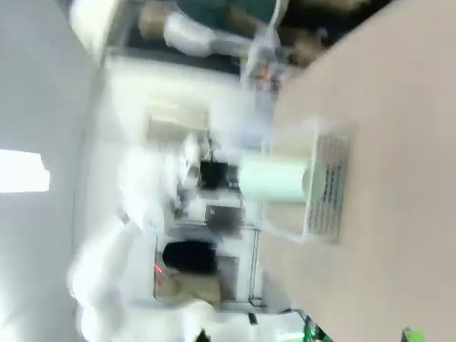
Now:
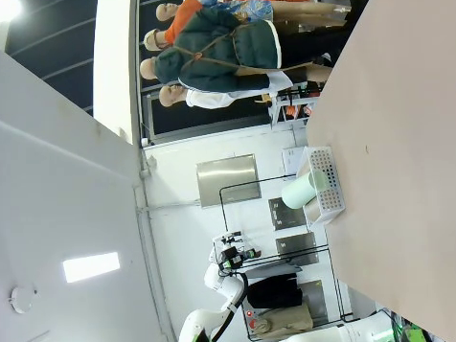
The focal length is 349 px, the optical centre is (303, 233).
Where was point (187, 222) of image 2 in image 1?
[125, 163]
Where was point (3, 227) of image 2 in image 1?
out of view
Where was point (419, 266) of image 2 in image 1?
[359, 287]
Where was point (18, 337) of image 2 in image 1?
out of view
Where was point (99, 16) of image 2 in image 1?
out of view
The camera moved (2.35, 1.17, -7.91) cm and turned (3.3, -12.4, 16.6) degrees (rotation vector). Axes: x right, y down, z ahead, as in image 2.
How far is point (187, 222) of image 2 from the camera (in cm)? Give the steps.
Same point in image 1: (125, 163)
Lens distortion: too large to triangulate
Estimated depth ≈ 413.9 cm
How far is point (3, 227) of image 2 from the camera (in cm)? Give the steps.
Same point in image 1: out of view, so can't triangulate
Estimated depth ≈ 149.4 cm
